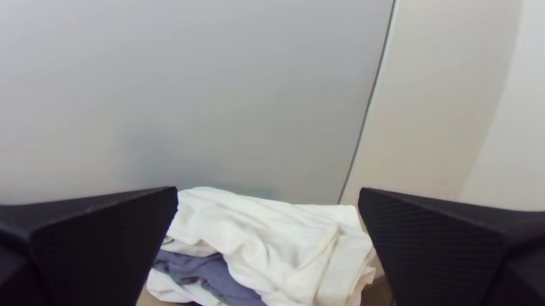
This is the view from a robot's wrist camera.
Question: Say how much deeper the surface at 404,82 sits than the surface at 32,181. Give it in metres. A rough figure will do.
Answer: Something like 0.28 m.

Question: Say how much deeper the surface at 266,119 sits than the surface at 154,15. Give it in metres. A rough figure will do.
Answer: Something like 0.20 m.

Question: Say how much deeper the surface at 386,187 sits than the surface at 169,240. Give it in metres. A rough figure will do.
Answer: Something like 0.61 m.

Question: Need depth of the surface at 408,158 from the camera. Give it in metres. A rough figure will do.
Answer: Approximately 0.94 m.

